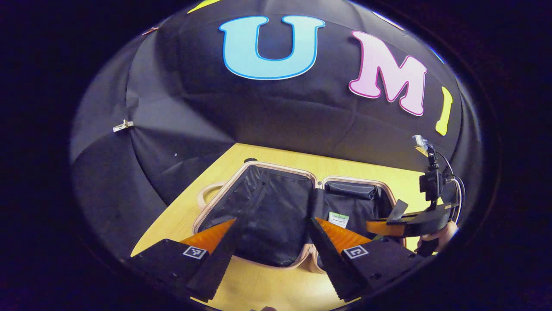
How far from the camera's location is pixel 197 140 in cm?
57.2

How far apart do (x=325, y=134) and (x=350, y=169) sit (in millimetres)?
213

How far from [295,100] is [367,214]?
0.454 meters

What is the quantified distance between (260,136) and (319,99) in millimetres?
309

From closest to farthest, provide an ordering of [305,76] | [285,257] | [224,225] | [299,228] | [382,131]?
[224,225] < [285,257] < [299,228] < [305,76] < [382,131]

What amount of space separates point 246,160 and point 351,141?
43.3 cm

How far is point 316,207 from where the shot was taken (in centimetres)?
28.6

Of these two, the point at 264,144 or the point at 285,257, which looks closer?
the point at 285,257

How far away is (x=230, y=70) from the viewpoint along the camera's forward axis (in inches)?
13.41

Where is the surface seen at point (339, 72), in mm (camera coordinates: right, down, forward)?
(188, -286, 300)

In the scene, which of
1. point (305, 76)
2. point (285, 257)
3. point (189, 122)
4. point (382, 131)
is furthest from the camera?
point (189, 122)

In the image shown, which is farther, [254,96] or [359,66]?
[254,96]

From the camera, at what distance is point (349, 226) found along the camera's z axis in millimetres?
282

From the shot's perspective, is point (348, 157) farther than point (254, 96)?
Yes

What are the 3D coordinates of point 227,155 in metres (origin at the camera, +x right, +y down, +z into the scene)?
(-0.216, -0.014, 0.594)

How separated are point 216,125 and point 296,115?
1.173ft

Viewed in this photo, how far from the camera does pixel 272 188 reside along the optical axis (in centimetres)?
36.7

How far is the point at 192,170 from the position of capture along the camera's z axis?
23.58 inches

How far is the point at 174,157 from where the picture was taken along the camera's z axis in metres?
0.525

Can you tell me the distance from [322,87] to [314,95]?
3.9 cm

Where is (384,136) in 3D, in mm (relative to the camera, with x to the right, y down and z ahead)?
(431, -97, 413)

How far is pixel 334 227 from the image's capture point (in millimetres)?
112

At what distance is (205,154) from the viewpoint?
62.5 centimetres
